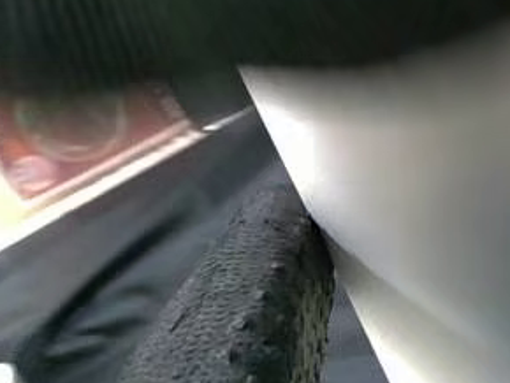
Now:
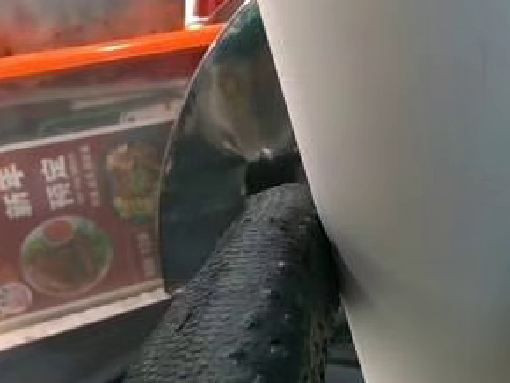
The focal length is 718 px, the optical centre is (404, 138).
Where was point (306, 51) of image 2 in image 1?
moved
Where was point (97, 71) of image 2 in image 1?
out of view
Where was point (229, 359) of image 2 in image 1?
on the gripper
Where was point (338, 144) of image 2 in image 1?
moved
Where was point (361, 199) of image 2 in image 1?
moved
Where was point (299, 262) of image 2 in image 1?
on the gripper
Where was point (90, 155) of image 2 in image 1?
out of view
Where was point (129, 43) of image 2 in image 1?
out of view
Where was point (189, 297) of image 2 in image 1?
on the gripper
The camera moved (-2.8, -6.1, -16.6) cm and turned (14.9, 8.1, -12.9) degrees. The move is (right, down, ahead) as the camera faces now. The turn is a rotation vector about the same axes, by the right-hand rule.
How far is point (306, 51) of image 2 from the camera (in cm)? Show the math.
Match in image 1: it moved, so can't triangulate
Estimated depth ≈ 7.0 cm
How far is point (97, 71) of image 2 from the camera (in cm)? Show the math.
Match in image 1: out of view, so can't triangulate
Estimated depth ≈ 75.5 cm
